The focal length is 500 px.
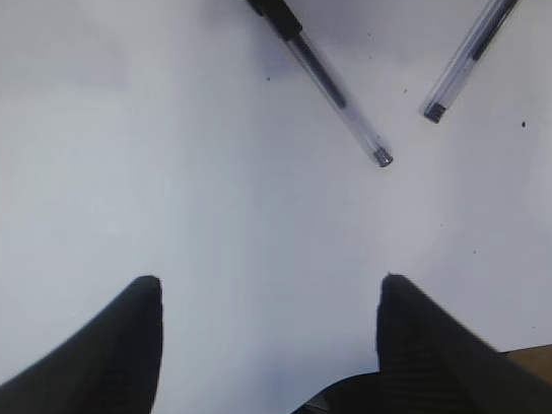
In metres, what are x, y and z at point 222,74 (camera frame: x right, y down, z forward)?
(-0.026, -0.064, 0.237)

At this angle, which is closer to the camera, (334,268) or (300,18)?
(300,18)

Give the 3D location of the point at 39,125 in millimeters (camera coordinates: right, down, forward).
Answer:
(-110, -38, 228)

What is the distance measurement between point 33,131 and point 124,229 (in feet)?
0.21

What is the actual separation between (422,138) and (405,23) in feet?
0.20

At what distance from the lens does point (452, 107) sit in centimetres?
26.7

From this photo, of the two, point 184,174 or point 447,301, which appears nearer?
point 184,174

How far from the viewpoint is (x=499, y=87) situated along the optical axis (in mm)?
269

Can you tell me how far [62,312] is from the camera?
259mm

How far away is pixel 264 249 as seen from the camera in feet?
0.89

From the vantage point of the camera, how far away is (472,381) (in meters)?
0.08

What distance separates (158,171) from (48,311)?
92 millimetres

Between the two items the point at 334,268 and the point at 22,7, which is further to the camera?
the point at 334,268

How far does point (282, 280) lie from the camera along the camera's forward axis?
0.28 m

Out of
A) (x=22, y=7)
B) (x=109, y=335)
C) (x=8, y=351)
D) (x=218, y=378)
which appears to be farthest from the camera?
(x=218, y=378)

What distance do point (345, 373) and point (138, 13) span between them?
0.757 ft

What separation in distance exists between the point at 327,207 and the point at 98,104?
0.418 feet

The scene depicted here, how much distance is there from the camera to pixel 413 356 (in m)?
0.10

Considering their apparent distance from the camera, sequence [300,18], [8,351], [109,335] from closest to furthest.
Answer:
[109,335]
[300,18]
[8,351]

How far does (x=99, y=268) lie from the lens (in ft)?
0.84

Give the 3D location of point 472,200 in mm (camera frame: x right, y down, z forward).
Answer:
(111, -4, 288)

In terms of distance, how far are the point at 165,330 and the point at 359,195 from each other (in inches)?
5.06

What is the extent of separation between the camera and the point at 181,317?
0.899ft
